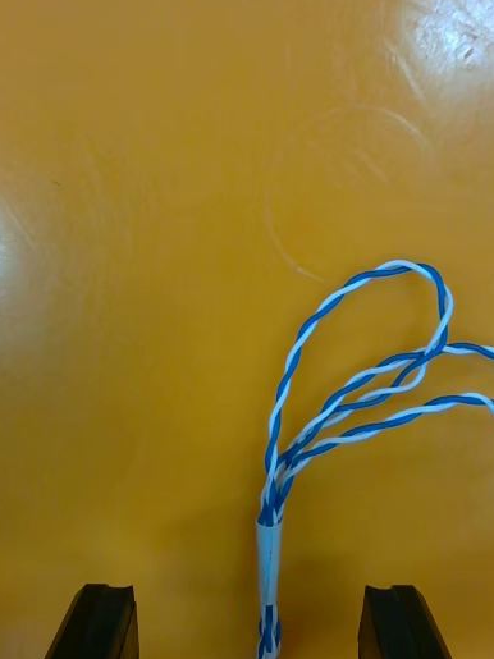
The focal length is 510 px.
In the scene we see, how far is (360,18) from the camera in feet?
0.291

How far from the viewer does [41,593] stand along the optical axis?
0.387 feet

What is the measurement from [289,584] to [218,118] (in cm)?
10.2

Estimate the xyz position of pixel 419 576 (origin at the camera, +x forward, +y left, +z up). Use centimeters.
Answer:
(11.5, -4.1, -5.8)

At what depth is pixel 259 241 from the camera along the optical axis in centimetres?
9.8

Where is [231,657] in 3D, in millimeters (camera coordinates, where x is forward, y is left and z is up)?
(122, 4, -82)

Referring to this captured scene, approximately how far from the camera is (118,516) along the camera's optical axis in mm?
113

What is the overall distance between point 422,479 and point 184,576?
60 millimetres

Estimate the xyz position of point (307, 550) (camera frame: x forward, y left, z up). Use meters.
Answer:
(0.114, -0.014, -0.051)

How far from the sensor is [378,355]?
0.103 meters

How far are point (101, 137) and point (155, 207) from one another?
16mm

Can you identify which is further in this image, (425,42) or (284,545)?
(284,545)

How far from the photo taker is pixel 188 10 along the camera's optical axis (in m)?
0.089

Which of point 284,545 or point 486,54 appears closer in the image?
point 486,54

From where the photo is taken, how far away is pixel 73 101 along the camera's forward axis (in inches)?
3.65

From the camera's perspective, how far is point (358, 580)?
116mm

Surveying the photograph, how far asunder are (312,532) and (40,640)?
0.074 meters

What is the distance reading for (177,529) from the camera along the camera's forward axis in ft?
0.371

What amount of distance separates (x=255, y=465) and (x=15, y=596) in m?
0.068
